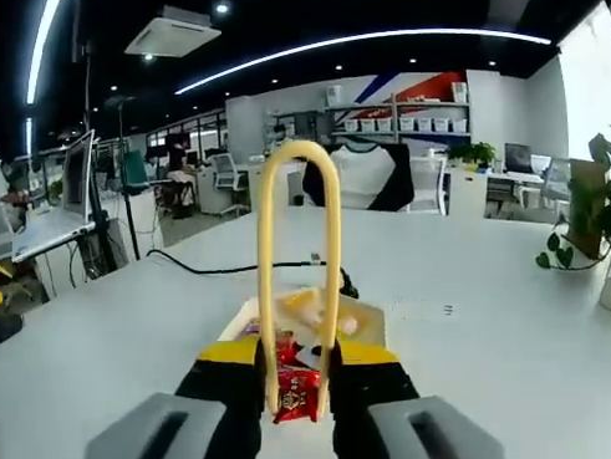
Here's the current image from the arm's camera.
which is nearer, point (189, 182) or point (342, 296) Answer: point (342, 296)
which is nearer, point (443, 37) or point (255, 341) Answer: point (255, 341)
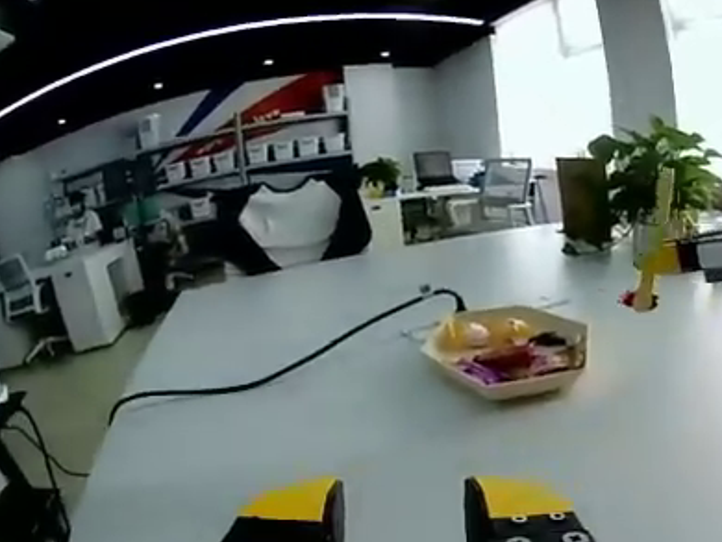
which is nearer, point (378, 10) or point (430, 111) Answer: point (378, 10)
which is nearer, point (373, 147) or point (93, 269) Answer: point (93, 269)
